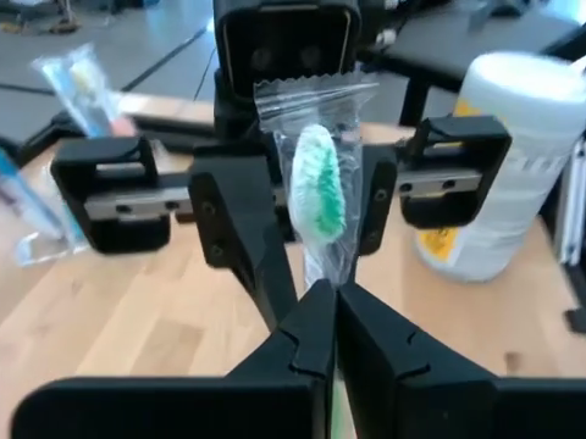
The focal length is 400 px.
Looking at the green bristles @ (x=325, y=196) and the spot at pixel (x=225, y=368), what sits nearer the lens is the green bristles @ (x=325, y=196).
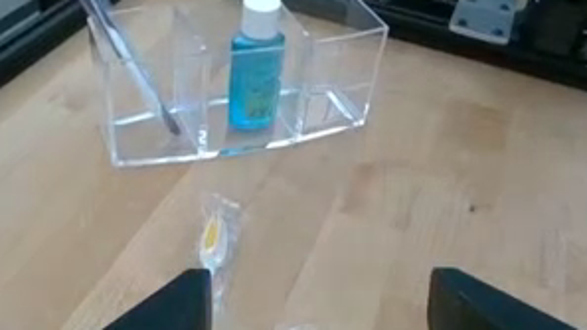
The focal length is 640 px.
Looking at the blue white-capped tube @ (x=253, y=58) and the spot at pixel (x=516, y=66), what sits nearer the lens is the blue white-capped tube @ (x=253, y=58).
